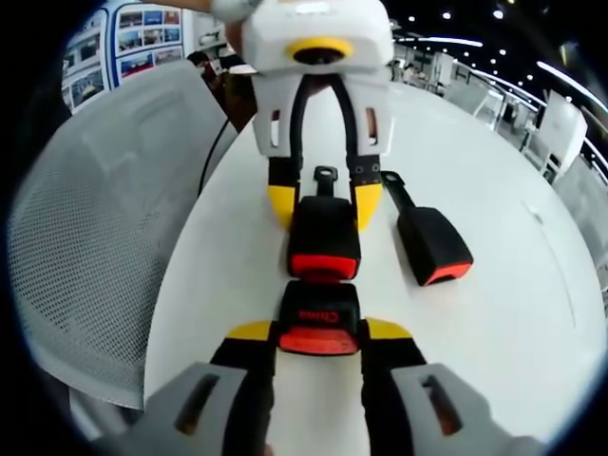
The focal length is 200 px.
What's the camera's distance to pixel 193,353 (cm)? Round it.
11 centimeters
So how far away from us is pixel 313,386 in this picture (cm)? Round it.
10 centimeters
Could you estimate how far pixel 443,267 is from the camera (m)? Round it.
0.12 meters
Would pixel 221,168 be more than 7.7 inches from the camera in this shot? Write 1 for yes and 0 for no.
1
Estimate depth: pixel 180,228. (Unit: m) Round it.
0.20 meters
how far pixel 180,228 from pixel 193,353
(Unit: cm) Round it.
15 centimeters
